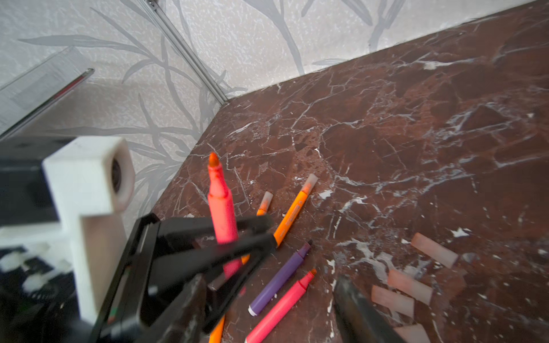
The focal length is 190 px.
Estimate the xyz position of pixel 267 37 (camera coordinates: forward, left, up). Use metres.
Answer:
(0.580, 0.000, 0.382)

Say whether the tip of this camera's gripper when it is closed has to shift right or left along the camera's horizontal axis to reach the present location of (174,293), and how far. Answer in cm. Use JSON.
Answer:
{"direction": "left", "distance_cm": 5.2}

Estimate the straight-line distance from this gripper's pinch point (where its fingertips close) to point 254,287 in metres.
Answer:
0.23

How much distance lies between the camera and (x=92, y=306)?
0.10 m

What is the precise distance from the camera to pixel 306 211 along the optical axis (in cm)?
31.5

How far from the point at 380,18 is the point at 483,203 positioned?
43.0cm

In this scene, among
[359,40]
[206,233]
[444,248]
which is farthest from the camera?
[359,40]

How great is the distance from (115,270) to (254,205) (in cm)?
27.2

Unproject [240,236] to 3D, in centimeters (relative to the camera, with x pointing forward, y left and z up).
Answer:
(16.0, 2.2, -5.0)

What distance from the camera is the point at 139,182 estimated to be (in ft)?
2.12

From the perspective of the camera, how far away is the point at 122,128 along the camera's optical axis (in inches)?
23.84

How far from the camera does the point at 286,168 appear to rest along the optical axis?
39.6 cm

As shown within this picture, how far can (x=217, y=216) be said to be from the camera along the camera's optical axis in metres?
0.12

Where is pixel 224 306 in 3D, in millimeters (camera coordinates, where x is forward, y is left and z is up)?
(137, 30, -88)

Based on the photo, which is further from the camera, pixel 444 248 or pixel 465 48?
pixel 465 48

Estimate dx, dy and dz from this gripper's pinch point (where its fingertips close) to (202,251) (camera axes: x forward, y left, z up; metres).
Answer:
(0.031, 0.041, 0.003)

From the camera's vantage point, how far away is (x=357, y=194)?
28.5 centimetres

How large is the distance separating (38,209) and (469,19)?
0.62m

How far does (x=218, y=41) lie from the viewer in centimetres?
65.7

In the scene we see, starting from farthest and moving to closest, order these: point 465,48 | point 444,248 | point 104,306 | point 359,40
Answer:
point 359,40 → point 465,48 → point 444,248 → point 104,306

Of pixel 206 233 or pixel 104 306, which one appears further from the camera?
pixel 206 233

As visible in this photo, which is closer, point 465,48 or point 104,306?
point 104,306

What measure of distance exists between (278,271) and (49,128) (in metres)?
0.65

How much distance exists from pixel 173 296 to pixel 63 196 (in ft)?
0.24

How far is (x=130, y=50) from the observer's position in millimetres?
615

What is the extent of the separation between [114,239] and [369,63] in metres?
0.54

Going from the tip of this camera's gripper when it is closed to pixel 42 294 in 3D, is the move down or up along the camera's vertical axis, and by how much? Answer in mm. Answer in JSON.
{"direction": "down", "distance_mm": 18}
